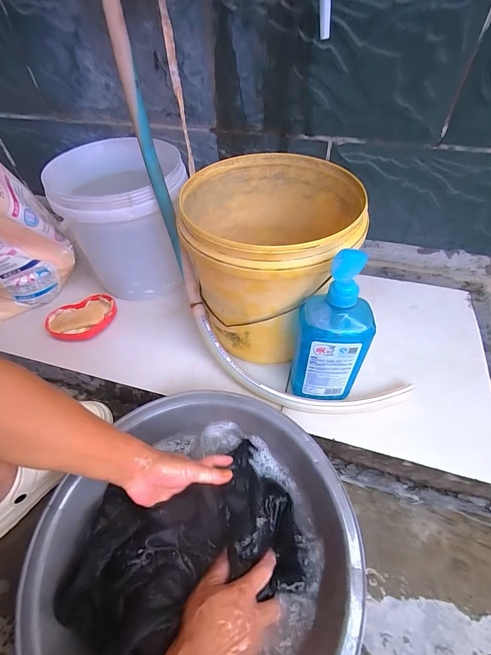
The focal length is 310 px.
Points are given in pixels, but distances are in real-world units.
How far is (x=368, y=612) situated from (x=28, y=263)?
0.746m

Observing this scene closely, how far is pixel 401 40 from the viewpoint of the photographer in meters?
0.434

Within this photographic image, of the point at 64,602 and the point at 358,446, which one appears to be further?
the point at 358,446

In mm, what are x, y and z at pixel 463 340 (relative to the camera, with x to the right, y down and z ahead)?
(387, 23, 557)

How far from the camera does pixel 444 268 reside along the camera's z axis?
65.7 centimetres

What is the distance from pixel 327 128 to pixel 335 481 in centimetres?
55.1

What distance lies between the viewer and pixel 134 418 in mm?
446

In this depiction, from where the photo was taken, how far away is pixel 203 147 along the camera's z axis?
62.1 cm

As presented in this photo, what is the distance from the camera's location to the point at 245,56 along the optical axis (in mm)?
467

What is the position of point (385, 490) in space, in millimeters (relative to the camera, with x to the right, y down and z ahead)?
(204, 239, 458)

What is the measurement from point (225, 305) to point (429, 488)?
1.319 ft

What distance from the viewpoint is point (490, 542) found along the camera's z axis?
0.419 meters

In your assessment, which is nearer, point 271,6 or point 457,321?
point 271,6

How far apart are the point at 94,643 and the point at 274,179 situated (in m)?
0.641

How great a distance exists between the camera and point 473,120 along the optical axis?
47.5 cm

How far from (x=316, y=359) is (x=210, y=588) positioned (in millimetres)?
293

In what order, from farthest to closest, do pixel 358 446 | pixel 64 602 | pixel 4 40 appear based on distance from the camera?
pixel 4 40
pixel 358 446
pixel 64 602

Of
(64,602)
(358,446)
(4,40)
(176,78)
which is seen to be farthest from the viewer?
(4,40)

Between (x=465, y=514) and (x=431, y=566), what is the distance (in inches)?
3.44

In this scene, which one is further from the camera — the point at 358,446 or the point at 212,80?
the point at 212,80

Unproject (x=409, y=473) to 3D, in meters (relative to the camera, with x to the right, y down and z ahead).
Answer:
(0.239, 0.212, 0.457)

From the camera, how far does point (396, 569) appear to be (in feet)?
1.335

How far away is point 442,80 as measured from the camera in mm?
453
